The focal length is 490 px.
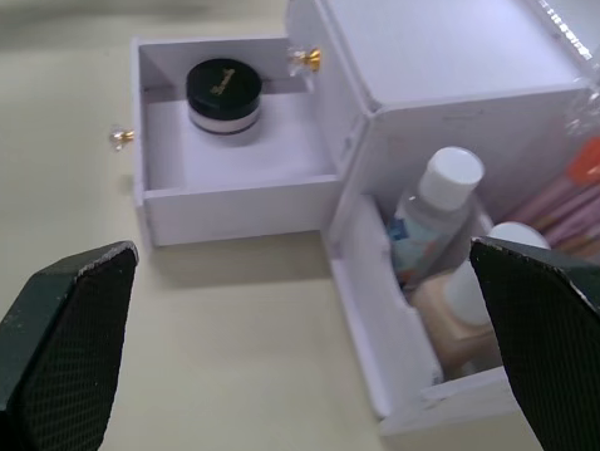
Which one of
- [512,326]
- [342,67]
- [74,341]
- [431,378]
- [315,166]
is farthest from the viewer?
[315,166]

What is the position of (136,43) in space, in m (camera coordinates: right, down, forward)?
(-0.114, -0.127, 0.333)

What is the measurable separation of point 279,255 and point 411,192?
10.5cm

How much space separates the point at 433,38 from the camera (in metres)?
0.27

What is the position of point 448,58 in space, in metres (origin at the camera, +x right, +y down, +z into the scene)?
(0.077, -0.087, 0.260)

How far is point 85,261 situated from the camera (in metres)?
0.08

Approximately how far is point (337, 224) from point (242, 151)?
0.10 meters

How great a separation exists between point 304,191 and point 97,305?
0.21 m

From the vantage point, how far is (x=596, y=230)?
0.868ft

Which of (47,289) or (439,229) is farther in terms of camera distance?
(439,229)

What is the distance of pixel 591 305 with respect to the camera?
72mm

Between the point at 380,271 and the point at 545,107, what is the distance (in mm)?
115

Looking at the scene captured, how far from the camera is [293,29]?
1.082 feet

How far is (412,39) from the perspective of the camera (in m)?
0.27

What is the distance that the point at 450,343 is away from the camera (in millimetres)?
226

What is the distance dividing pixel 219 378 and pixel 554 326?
0.21 meters

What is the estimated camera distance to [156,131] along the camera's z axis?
350 mm

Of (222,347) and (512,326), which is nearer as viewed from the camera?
(512,326)

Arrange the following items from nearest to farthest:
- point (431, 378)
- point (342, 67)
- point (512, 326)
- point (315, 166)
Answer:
point (512, 326)
point (431, 378)
point (342, 67)
point (315, 166)

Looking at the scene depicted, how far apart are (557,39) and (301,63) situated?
0.14m

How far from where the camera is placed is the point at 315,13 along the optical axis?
0.28 m

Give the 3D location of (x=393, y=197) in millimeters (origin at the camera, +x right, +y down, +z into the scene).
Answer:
(52, -16, 280)

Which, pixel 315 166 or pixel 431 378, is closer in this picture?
pixel 431 378
